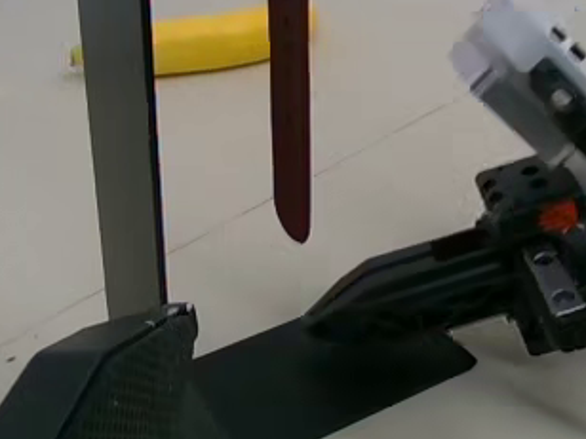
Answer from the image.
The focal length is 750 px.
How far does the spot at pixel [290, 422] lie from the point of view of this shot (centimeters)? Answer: 23.7
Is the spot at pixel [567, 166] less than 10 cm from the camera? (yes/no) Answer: No
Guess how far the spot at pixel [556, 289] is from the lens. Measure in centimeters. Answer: 21.6
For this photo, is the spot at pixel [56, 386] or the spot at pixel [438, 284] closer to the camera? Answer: spot at pixel [56, 386]
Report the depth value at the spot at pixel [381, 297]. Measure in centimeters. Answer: 24.5
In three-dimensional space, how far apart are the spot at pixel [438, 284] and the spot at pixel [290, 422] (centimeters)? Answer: 6.5
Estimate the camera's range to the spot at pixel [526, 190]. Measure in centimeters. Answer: 23.1
